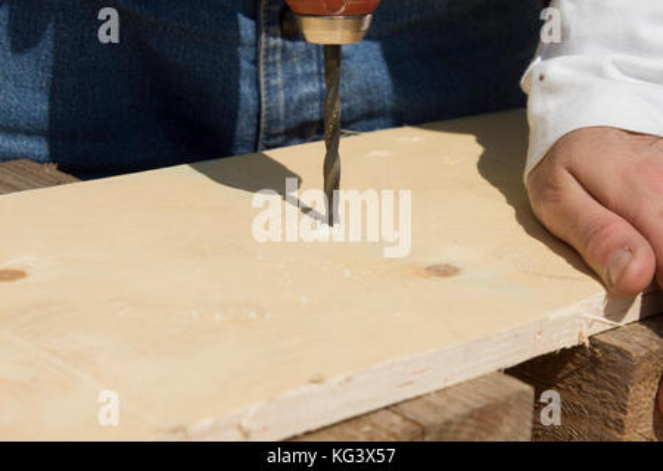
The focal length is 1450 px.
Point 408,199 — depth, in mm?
approximately 686 millimeters
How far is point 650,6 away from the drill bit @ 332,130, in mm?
approximately 162 millimeters
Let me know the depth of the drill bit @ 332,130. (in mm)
approximately 636 millimeters
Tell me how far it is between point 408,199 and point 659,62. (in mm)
approximately 131 millimeters
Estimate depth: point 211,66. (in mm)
approximately 812 millimeters
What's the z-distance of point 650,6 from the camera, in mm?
approximately 669 millimeters
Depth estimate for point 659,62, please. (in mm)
approximately 668 millimeters
